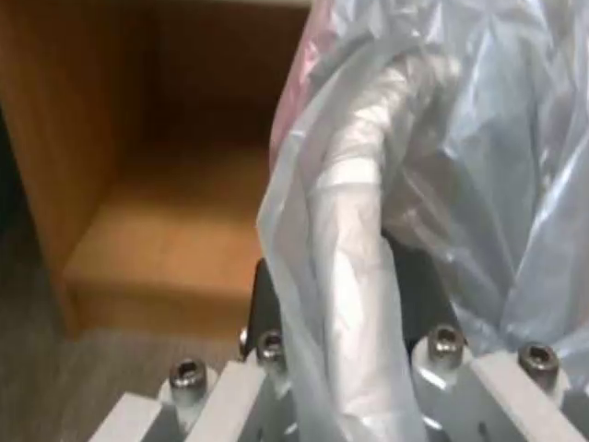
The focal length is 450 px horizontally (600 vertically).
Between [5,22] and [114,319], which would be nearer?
[5,22]

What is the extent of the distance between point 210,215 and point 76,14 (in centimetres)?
19.4

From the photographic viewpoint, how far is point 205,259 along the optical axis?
452 millimetres

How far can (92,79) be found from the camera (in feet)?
1.48

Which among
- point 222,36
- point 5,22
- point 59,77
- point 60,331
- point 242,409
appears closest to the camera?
point 242,409

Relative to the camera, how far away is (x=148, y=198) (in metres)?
0.50

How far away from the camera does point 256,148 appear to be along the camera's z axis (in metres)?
0.57

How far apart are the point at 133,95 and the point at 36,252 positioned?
176mm

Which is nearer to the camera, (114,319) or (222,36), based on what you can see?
(114,319)

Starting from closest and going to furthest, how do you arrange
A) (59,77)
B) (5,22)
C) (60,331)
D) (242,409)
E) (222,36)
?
(242,409), (5,22), (59,77), (60,331), (222,36)

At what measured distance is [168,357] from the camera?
1.481 ft

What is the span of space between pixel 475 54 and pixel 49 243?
15.45 inches

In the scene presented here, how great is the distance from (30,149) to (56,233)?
7.3cm

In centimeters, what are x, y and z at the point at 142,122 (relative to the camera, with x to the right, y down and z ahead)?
(-19.4, -9.5, 57.8)

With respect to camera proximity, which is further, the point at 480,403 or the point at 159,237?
the point at 159,237

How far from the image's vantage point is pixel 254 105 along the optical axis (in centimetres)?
64.2

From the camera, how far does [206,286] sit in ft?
1.41

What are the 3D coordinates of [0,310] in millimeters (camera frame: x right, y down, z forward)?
(-310, 71, 476)

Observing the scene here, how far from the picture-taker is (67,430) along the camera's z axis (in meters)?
0.41

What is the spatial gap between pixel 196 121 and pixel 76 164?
0.647ft

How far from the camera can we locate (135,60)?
54.4cm

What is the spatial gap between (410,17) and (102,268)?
37.9 cm

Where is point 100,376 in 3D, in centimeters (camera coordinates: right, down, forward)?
(-18.7, 11.3, 43.8)
